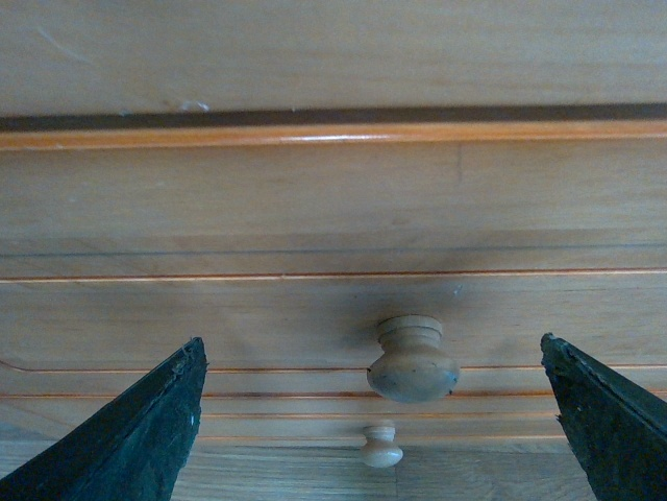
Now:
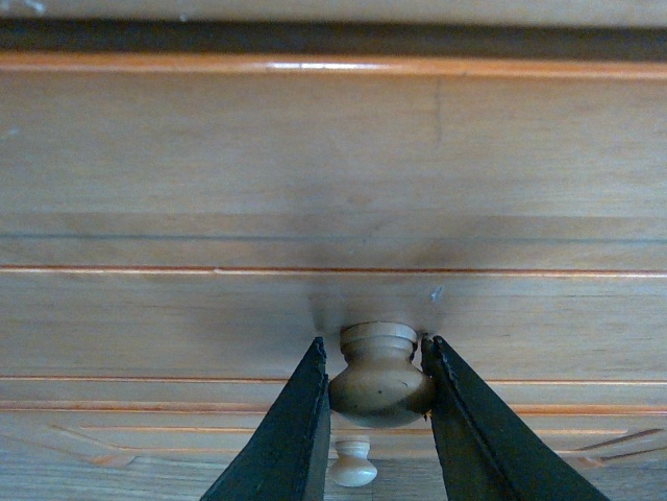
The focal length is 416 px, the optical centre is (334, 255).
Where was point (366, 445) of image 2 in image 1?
[392, 429]
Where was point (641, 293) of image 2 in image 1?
[621, 287]
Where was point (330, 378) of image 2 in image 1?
[371, 362]
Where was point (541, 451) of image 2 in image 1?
on the gripper
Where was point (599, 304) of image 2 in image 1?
[589, 296]
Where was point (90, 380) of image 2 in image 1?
hidden
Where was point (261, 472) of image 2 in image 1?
on the gripper
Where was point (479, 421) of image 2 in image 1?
on the gripper
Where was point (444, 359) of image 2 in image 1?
on the gripper
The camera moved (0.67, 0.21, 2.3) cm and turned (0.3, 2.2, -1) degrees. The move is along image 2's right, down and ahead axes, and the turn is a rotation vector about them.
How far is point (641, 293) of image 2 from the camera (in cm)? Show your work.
Same point in image 1: (621, 287)
Lens distortion: small
Without the rotation = (621, 287) rotated by (-0.3, -2.2, 1) degrees = (598, 293)
Shift in x = 598 − 641 = -43 px
Pixels from centre = 598 − 334 = 264 px
Depth = (focal length × move right − pixels from centre × move ahead) ÷ shift = (416 × 0.67 − 264 × 2.3) ÷ (-43) = (278.72 − 607.2) ÷ (-43) = -328.48 ÷ (-43) = 7.6 cm
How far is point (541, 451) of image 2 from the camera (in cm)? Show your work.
Same point in image 1: it moves with the camera, so can't triangulate
Estimated depth ≈ 6.4 cm
